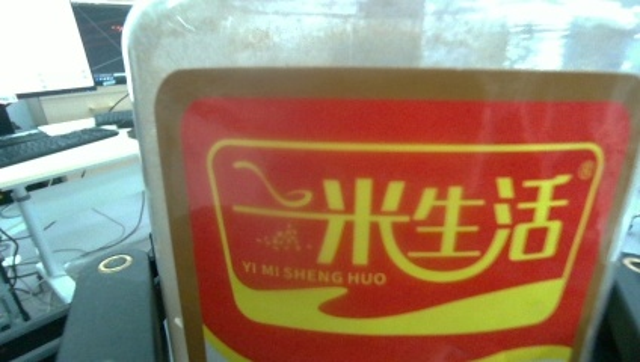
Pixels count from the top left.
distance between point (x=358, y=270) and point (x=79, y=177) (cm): 168.9
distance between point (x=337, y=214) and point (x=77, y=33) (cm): 154.2
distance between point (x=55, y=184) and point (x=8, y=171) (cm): 47.3
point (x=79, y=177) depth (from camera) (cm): 138.9
